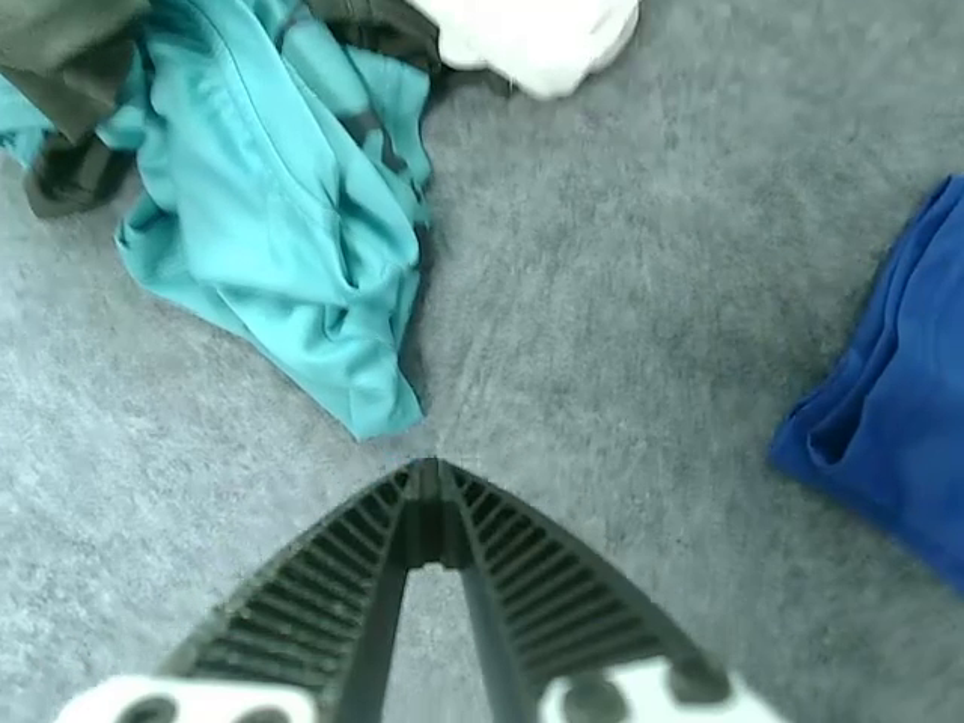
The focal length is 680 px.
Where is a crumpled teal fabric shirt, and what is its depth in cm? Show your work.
Location: (286, 228)
Endpoints: (129, 211), (427, 224)
Span in the image = √((427 - 129)² + (224 - 211)²) = 298 px
Real span ≈ 11.9 cm
Depth = focal length · real span / span in the image = 680 · 11.9 / 298 = 27.2 cm
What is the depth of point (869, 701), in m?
0.270
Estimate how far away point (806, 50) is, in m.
0.291
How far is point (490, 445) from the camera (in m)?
0.284
